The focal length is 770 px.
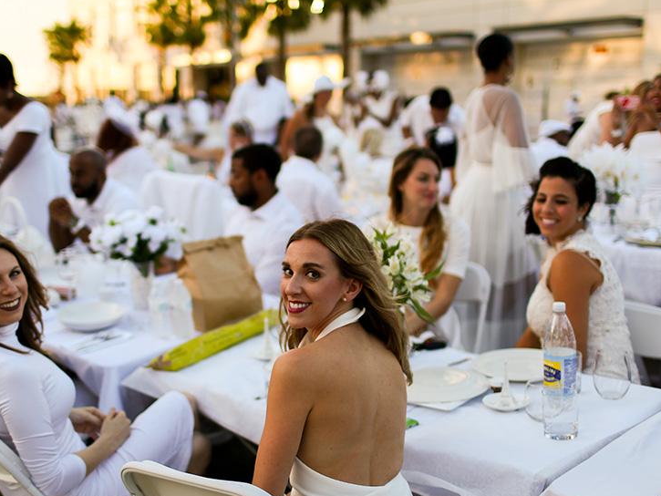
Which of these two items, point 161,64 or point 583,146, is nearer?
point 583,146

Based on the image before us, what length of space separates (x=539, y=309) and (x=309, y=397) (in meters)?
1.74

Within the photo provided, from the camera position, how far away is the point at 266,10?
27547mm

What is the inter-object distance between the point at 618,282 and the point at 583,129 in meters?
4.71

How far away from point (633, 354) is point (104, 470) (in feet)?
7.11

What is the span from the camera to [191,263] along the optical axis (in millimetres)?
3395

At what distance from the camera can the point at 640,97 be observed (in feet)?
21.1

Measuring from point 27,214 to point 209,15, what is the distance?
100 feet

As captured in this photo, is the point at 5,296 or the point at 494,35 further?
the point at 494,35

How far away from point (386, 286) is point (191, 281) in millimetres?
1556

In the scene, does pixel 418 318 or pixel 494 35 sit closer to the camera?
pixel 418 318

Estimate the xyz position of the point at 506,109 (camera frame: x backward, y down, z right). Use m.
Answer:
(-5.12, -0.91, 1.15)

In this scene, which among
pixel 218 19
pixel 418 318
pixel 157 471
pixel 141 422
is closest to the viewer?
pixel 157 471

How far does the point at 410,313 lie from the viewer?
3.57 meters

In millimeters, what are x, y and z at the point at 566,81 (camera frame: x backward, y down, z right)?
(-23710, -5039, 7139)

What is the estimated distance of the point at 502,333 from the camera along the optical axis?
16.6 feet

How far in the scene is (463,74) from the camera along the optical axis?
27033 millimetres

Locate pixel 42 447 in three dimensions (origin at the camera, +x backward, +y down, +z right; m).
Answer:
(-2.32, 0.62, -0.89)

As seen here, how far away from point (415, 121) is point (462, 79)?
1792 cm

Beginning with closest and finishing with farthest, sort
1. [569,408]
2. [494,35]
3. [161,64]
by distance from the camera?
[569,408] < [494,35] < [161,64]

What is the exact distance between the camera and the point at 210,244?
3.48 metres

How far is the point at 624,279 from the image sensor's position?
4804 millimetres

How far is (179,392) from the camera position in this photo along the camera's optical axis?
2866mm
